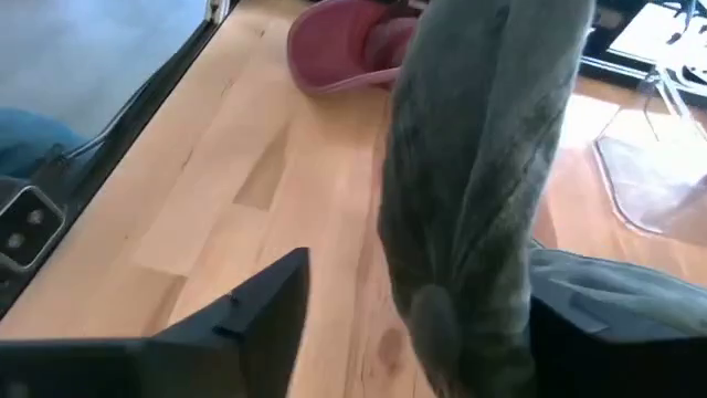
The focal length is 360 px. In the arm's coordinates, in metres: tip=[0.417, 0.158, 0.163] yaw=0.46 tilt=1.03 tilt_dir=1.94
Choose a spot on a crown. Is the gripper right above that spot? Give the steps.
Crown: at (486, 166)
Spot straight below the gripper: (393, 261)
Gap right in the picture ≈ 0.009 m
Gap up in the picture ≈ -0.002 m
Picture right, in the arm's axes = (cos(yaw), sin(yaw)) = (cos(0.46), sin(0.46)) = (0.896, 0.444)
Picture up, in the arm's axes = (-sin(yaw), cos(yaw)) = (-0.444, 0.896)
Move = gap right × picture right + gap up × picture up = 0.009 × (0.896, 0.444) + (-0.002) × (-0.444, 0.896) = (0.009, 0.002) m
New position = tip + move = (0.417, 0.158) + (0.009, 0.002) = (0.426, 0.160) m
Distance to move = √(0.009² + 0.002²) = 0.009 m
Lined up (within 0.02 m)? 0.009 < 0.02, so yes
